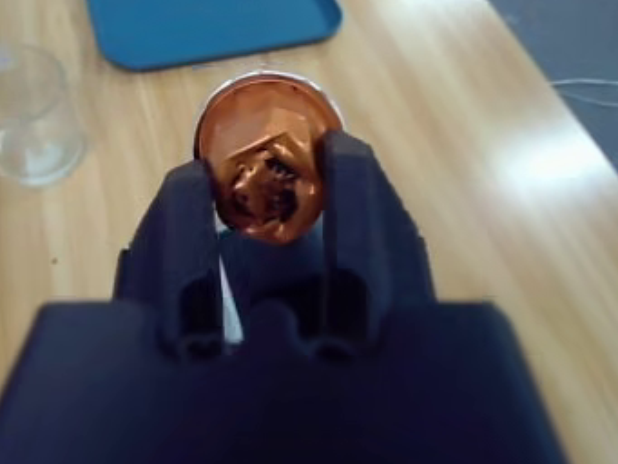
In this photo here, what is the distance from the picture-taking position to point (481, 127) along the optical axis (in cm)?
49.1

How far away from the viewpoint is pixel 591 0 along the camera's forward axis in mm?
1817

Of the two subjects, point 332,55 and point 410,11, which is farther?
point 410,11

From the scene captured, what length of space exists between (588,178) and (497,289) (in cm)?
14.8

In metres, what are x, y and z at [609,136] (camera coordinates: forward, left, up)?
(1.535, -0.828, 0.266)

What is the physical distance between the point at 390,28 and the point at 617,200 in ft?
0.84

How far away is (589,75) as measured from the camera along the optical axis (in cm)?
164.5

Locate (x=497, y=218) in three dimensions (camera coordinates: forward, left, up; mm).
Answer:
(451, -152, 12)

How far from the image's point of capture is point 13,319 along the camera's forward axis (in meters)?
0.35

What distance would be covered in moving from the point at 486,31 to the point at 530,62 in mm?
53

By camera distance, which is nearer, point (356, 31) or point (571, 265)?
point (571, 265)

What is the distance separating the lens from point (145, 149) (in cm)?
42.3

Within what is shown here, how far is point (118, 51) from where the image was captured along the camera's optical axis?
1.496 ft

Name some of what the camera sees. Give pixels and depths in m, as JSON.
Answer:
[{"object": "orange capsule", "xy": [263, 158], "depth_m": 0.113}]

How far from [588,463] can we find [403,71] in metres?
0.34

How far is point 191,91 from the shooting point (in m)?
0.46

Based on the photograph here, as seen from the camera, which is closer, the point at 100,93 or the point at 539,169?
the point at 100,93

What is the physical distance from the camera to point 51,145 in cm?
37.0
